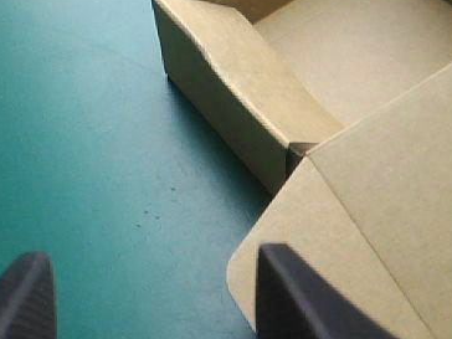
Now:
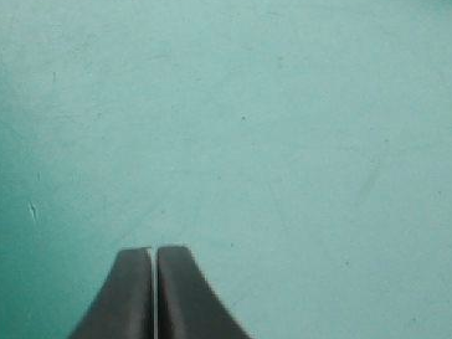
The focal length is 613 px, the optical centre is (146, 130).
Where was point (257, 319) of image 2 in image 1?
out of view
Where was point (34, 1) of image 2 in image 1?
[209, 240]
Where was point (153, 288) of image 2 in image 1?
on the gripper
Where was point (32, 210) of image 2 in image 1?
out of view
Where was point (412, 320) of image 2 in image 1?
out of view
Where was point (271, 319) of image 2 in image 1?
out of view
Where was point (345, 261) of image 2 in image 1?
out of view
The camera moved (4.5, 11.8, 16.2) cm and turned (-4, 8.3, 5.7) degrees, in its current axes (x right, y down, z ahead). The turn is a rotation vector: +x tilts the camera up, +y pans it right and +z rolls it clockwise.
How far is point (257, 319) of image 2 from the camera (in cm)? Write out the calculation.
Match in image 1: out of view, so can't triangulate
Estimated depth: about 23.8 cm
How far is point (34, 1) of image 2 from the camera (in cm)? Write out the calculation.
Match in image 1: (209, 240)
Lens distortion: small
Corrected for the turn = (209, 240) rotated by (4, -8.3, -5.7) degrees = (128, 194)
Shift in y = 194 - 1 = 193 px
Pixels from centre = 194 - 130 = 64 px
Depth = (focal length * move down - pixels from centre * move ahead) / shift = (613 * 11.8 - 64 * 16.2) / 193 = (7233.4 - 1036.8) / 193 = 6196.6 / 193 = 32.1 cm
